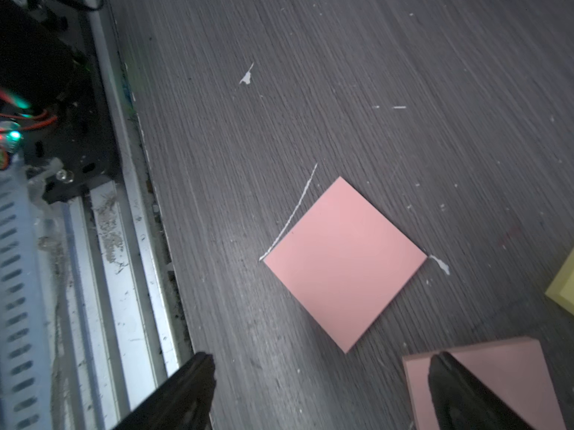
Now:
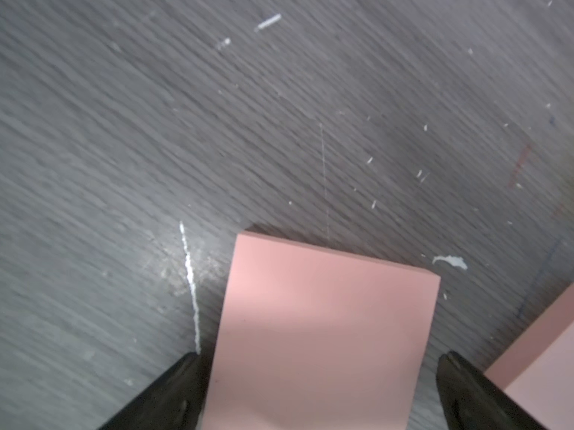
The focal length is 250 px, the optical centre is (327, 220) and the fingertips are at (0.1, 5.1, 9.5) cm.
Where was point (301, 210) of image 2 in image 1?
[371, 188]
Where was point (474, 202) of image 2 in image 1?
[470, 239]
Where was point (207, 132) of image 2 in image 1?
[349, 135]
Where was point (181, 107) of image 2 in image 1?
[345, 121]
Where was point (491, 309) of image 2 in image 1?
[455, 311]
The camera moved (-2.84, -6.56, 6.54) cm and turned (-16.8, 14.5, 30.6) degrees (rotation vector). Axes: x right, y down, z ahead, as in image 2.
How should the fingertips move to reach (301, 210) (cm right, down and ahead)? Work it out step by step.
In image 1: (371, 188)
Lens distortion: small
Without the rotation = (371, 188) rotated by (16.8, -14.5, -30.6) degrees = (266, 109)
Shift in y = 109 - 210 = -101 px
Pixels from centre = 109 - 220 = -111 px
Depth = (focal length * move down - pixels from centre * move ahead) / shift = (250 * (-6.56) - (-111) * 6.54) / (-101) = (-1640 - (-725.94)) / (-101) = -914.06 / (-101) = 9.1 cm
Right of the camera = (x - centre x) * depth / focal length = (301 - 327) * 9.1 / 250 = -0.9 cm
Down from the camera = (y - centre y) * depth / focal length = (210 - 220) * 9.1 / 250 = -0.4 cm
From the fingertips = (right, down, depth) - fingertips = (-0.9, -0.4, 9.1) - (0.1, 5.1, 9.5) = (-1.0, -5.5, -0.4) cm
Between the fingers? no
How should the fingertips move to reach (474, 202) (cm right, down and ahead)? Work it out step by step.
In image 1: (470, 239)
Lens distortion: small
Without the rotation = (470, 239) rotated by (16.8, -14.5, -30.6) degrees = (375, 113)
Shift in x = 375 - 474 = -99 px
Pixels from centre = 375 - 327 = 48 px
Depth = (focal length * move right - pixels from centre * move ahead) / shift = (250 * (-2.84) - 48 * 6.54) / (-99) = (-710 - 313.92) / (-99) = -1023.92 / (-99) = 10.3 cm
Right of the camera = (x - centre x) * depth / focal length = (474 - 327) * 10.3 / 250 = 6.1 cm
Down from the camera = (y - centre y) * depth / focal length = (202 - 220) * 10.3 / 250 = -0.7 cm
From the fingertips = (right, down, depth) - fingertips = (6.1, -0.7, 10.3) - (0.1, 5.1, 9.5) = (6.0, -5.8, 0.8) cm
Between the fingers? no
